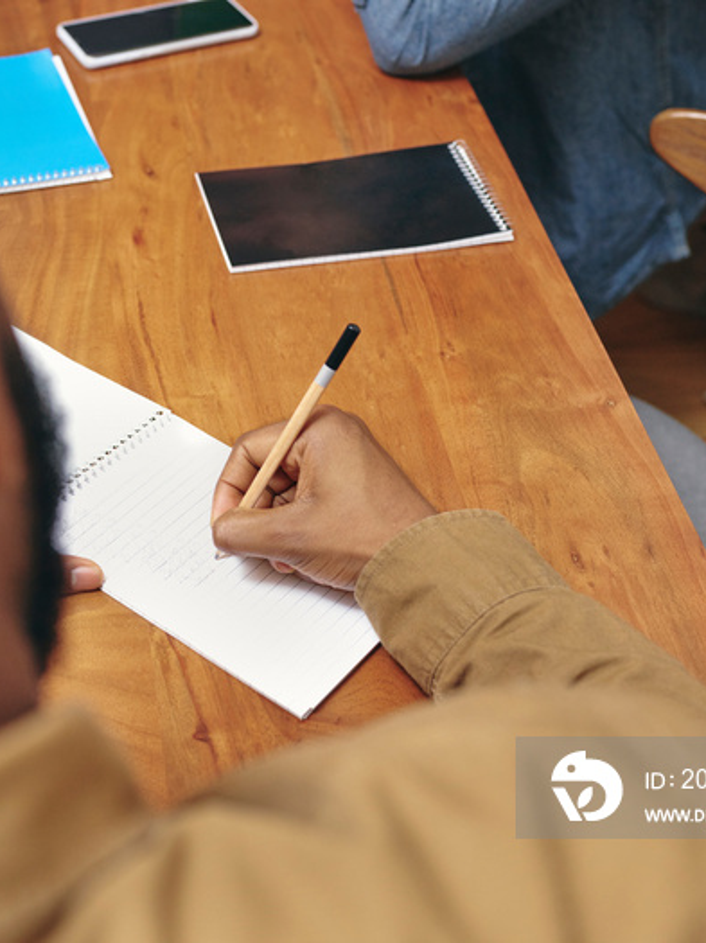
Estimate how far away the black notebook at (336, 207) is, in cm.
93.8
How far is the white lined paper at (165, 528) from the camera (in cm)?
67.9
